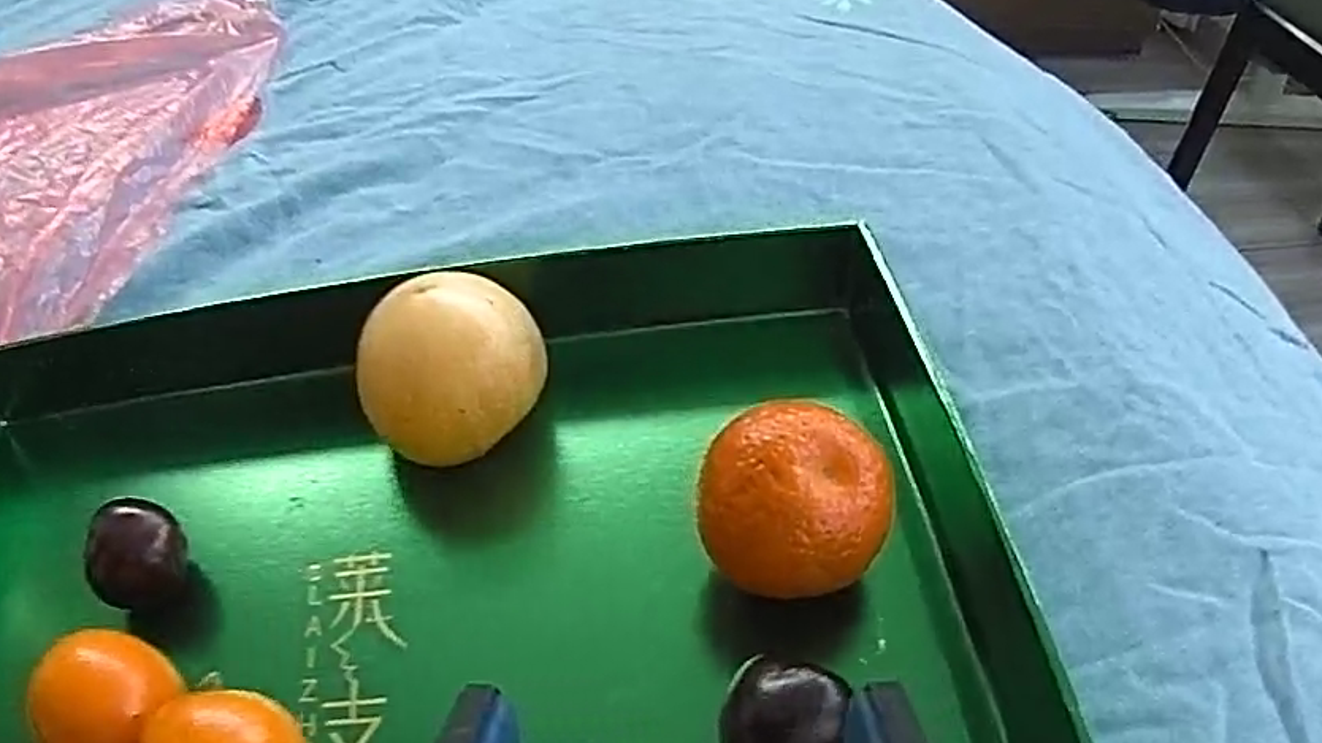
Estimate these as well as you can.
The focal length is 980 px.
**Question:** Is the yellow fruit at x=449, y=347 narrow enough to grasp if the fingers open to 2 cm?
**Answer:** no

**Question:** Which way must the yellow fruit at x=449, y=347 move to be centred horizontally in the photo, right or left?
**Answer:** right

